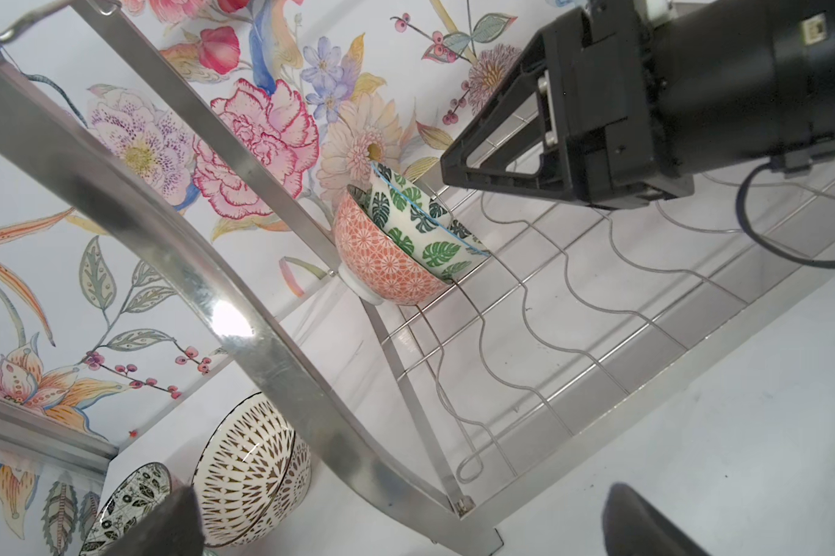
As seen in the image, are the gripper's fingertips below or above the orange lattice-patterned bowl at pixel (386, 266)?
Below.
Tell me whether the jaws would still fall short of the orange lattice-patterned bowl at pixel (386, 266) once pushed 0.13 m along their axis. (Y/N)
Y.
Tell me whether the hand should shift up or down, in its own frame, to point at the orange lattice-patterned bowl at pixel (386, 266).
Down.
